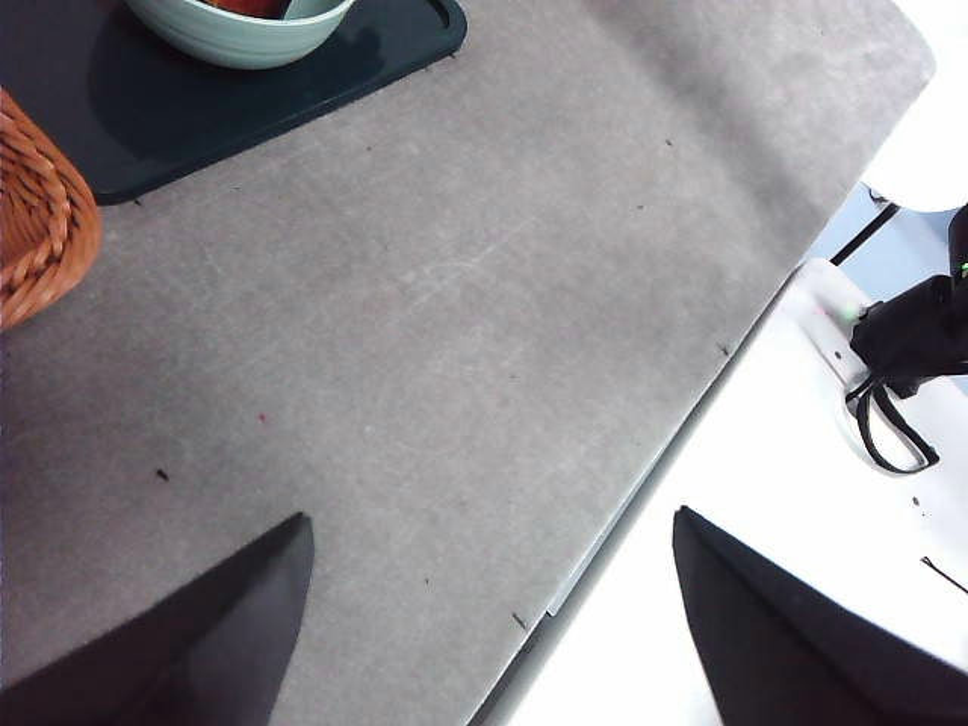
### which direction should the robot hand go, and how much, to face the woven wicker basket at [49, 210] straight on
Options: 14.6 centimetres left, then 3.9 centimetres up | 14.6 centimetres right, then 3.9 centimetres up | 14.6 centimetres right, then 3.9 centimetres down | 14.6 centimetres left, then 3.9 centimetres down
14.6 centimetres left, then 3.9 centimetres up

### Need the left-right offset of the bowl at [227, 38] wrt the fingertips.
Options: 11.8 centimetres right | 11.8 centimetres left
11.8 centimetres left

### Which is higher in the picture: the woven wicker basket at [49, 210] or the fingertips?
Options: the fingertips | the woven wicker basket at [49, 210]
the woven wicker basket at [49, 210]

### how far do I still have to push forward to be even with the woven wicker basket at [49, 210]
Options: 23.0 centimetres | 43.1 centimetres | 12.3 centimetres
12.3 centimetres

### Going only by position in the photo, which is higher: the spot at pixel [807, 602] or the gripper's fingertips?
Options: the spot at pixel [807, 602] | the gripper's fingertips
the gripper's fingertips

